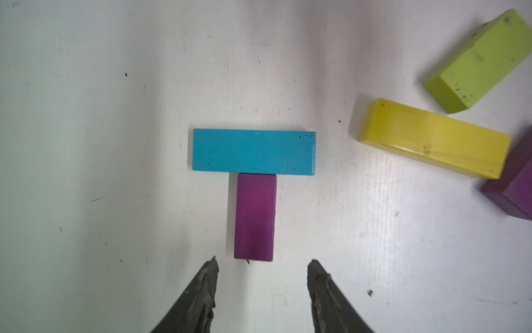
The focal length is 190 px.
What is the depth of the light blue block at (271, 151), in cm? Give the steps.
True size ≈ 8.8 cm
Endpoints: (193, 150), (314, 153)
Size in the image = √((314 - 193)² + (153 - 150)²) = 121 px
Distance from the camera = focal length · true size / size in the image = 190 · 8.8 / 121 = 13.8 cm
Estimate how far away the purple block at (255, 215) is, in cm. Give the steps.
True size ≈ 5.9 cm
Endpoints: (253, 259), (257, 174)
Size in the image = √((257 - 253)² + (259 - 174)²) = 85 px
Distance from the camera = focal length · true size / size in the image = 190 · 5.9 / 85 = 13.2 cm
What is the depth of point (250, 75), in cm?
14.8
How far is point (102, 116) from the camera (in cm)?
15.9
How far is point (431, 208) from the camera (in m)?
0.140
